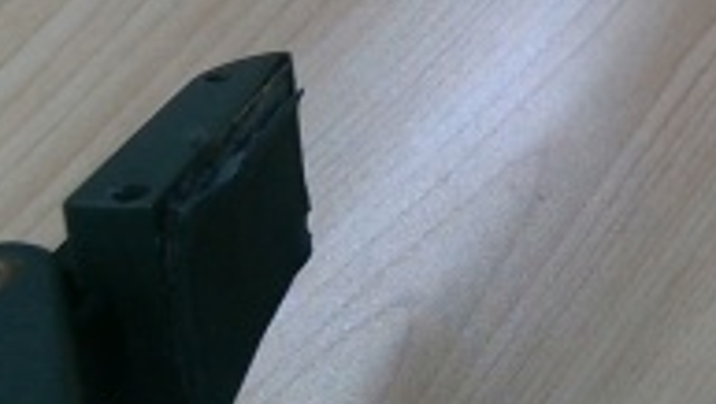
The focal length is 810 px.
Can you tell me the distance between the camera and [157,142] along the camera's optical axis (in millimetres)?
87

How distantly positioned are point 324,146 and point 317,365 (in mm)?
43

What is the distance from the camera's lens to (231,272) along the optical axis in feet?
0.298

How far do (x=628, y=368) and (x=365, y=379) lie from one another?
0.048 metres

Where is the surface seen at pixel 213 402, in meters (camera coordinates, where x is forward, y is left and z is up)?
(0.088, 0.014, -0.020)

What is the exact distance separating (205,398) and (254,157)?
0.026m

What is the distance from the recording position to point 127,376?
3.32 inches

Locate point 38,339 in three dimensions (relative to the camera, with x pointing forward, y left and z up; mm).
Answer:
(71, 24, -11)

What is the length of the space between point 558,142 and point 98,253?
0.343ft

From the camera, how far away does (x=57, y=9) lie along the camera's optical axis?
19.0 centimetres

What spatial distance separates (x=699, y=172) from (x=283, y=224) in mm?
92

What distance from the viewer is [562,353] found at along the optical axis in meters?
0.148

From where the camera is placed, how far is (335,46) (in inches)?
6.93

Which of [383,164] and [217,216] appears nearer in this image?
[217,216]

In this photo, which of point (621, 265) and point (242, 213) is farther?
point (621, 265)

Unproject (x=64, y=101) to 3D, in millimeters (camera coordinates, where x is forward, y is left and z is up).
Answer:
(182, 59, 22)

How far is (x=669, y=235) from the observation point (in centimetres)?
15.1

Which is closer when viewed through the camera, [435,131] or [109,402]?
[109,402]

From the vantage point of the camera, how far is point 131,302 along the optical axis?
81mm

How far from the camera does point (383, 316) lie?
15.6 centimetres

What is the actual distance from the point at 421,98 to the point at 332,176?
24mm
